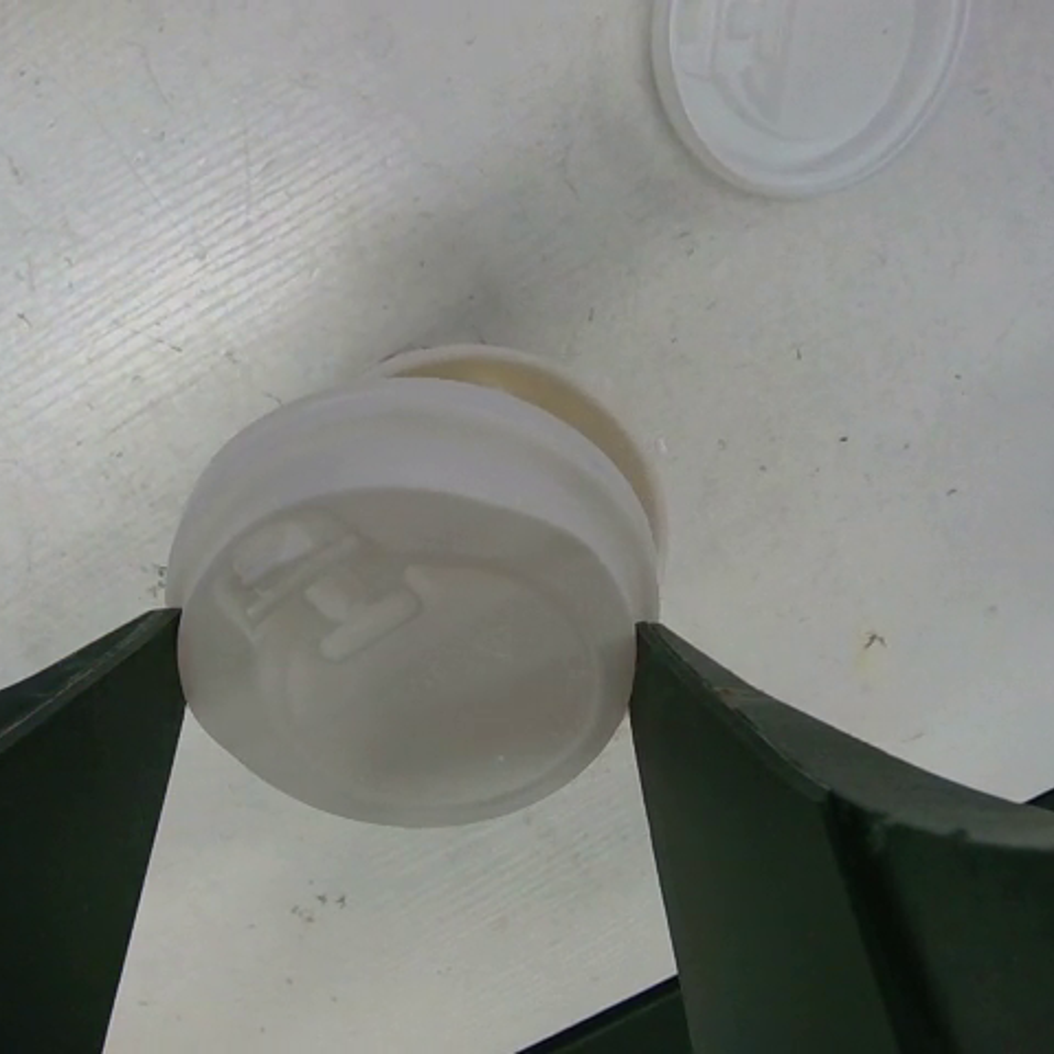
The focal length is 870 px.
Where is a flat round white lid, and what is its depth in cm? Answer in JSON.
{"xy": [811, 84], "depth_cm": 25.0}
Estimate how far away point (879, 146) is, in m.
0.254
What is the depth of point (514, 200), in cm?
26.5
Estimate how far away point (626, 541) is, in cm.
13.9
